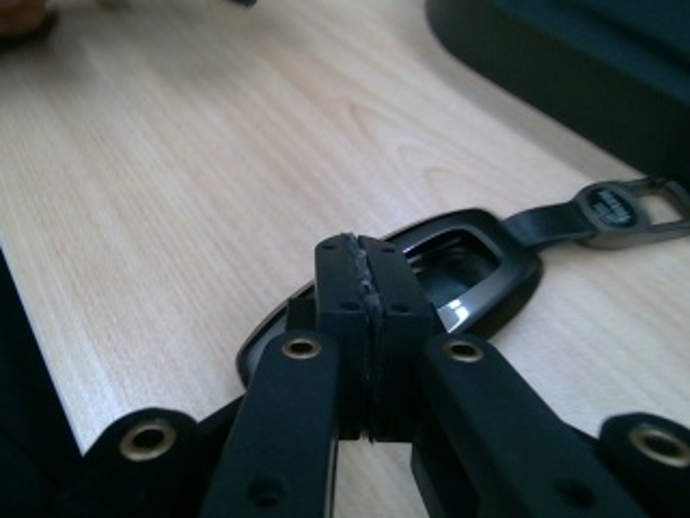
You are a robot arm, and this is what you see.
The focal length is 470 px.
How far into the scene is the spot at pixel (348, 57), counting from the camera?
212mm
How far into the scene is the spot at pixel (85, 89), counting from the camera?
202mm
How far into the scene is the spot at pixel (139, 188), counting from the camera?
167mm
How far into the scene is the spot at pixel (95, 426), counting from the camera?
119mm
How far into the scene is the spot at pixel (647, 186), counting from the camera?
162mm
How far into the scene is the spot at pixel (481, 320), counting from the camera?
107mm
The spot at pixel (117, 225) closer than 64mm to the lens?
Nope
